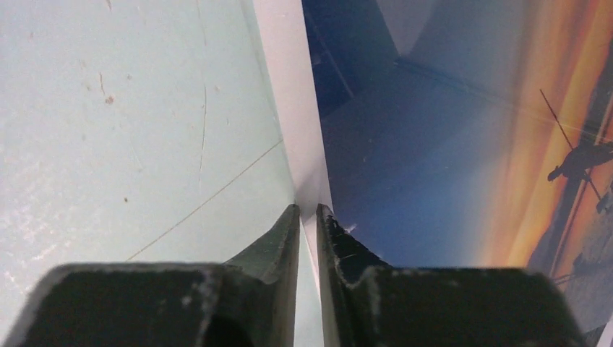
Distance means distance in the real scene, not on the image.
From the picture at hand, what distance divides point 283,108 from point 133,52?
0.06 m

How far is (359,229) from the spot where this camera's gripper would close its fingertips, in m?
0.04

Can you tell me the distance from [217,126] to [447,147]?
115 mm

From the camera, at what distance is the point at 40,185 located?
11.6 cm

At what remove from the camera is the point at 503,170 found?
0.597ft

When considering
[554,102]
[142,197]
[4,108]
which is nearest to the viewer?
[4,108]

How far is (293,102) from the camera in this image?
4.97 inches

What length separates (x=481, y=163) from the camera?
17.4 centimetres

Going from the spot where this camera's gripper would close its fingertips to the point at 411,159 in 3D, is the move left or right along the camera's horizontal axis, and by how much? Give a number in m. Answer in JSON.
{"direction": "right", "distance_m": 0.053}

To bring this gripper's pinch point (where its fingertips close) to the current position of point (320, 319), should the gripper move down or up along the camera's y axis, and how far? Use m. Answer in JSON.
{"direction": "down", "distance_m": 0.076}

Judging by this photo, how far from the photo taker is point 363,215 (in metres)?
0.17

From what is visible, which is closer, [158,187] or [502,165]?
[158,187]

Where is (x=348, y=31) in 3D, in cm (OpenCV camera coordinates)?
(1.5, -5.6, 12.1)

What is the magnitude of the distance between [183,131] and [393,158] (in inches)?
3.85

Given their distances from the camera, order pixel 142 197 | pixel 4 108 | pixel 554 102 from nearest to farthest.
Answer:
pixel 4 108 → pixel 142 197 → pixel 554 102

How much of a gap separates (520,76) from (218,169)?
153 millimetres

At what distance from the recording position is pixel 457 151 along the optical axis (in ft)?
0.54

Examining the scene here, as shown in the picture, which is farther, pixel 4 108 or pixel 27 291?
pixel 27 291

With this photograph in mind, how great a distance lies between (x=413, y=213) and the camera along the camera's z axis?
0.580 feet

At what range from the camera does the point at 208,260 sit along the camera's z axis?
154 mm

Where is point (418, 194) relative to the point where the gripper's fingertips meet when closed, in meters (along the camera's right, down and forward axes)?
(0.061, -0.007, 0.022)

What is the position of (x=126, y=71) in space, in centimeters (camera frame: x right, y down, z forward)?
(-6.4, -3.6, 10.7)

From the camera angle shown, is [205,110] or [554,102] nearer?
[205,110]

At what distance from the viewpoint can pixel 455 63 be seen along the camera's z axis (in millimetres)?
139

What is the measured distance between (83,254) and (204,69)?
0.316 ft

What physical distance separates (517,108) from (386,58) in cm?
8.6

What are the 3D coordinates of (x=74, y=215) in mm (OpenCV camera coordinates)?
(-95, 16, 125)
